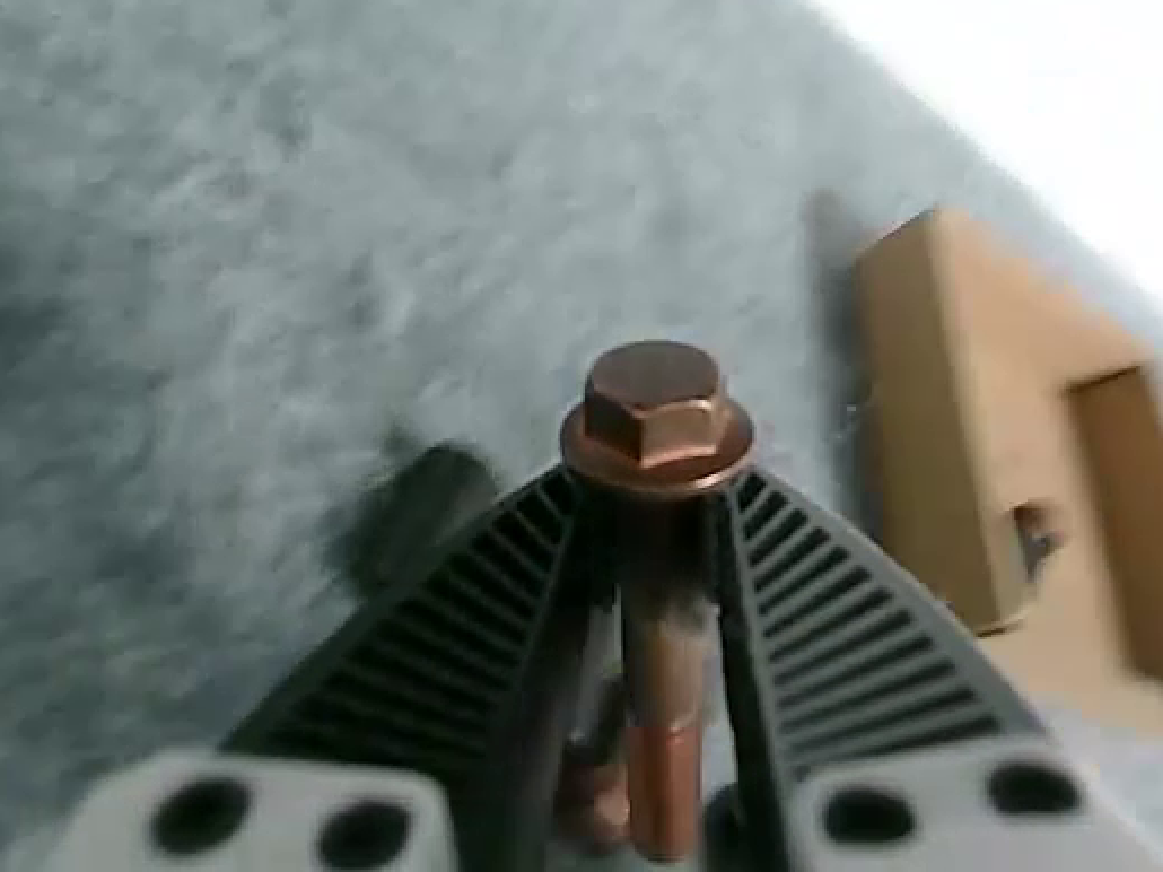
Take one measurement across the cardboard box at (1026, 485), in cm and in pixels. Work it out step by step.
Real span ≈ 17.3 cm
Opposite edges: (939, 211), (1102, 721)
Span in pixels = √((1102 - 939)² + (721 - 211)²) = 535 px
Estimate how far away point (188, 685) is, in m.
0.167
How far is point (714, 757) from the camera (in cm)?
22.8
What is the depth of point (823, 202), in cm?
38.9
